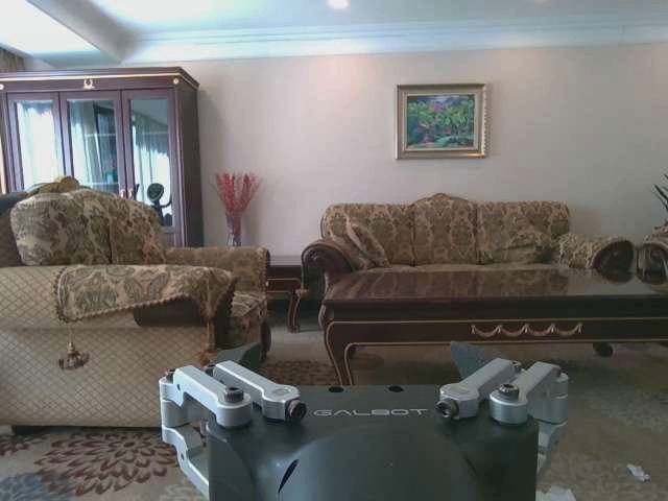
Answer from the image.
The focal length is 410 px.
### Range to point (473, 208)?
11.4 ft

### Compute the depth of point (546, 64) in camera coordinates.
11.7 ft

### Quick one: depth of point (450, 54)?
11.8 ft

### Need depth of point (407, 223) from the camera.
11.3 ft

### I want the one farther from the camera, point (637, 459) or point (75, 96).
point (75, 96)

